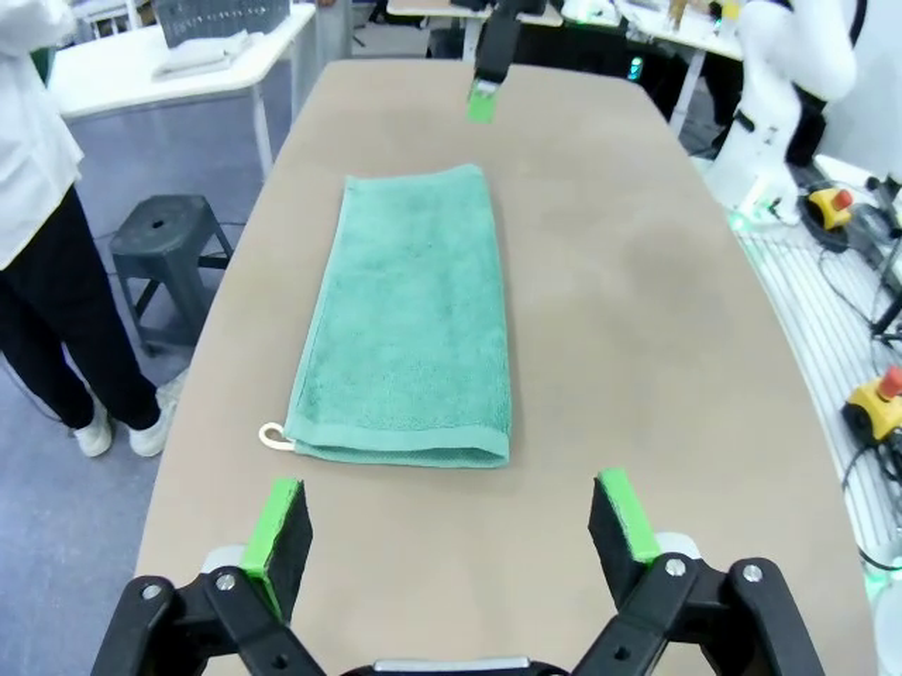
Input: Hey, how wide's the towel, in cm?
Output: 17.2cm
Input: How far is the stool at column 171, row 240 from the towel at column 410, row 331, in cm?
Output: 106.8cm
